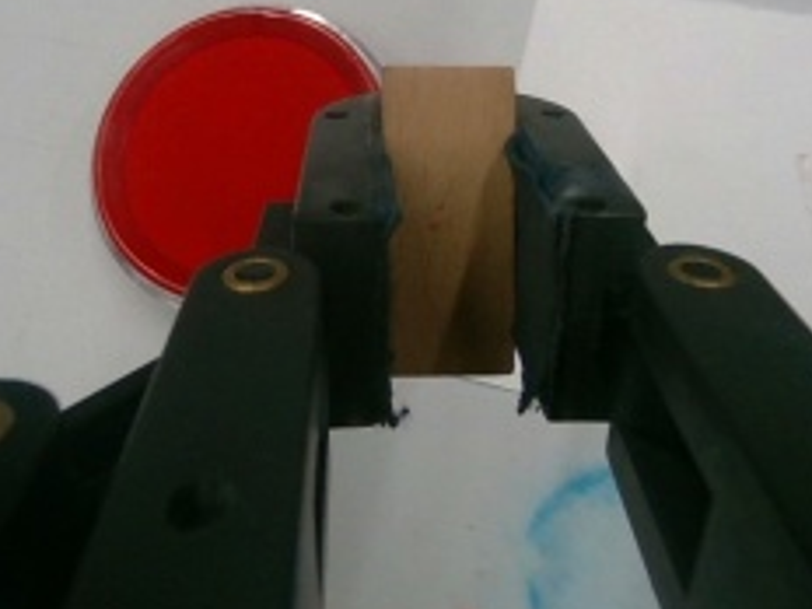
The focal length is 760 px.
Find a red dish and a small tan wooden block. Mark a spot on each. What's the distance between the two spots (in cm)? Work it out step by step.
Red dish: at (225, 89), depth ≈ 19.2 cm
Small tan wooden block: at (446, 103), depth ≈ 9.5 cm
Difference across the image ≈ 5.3 cm
Depth difference = 19.2 - 9.5 = 9.7 cm
Total distance = √(difference across the image² + depth difference²) = √(5.3² + 9.7²) = 11.1 cm
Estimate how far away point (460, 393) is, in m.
0.178
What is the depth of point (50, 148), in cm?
21.0
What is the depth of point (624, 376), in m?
0.083
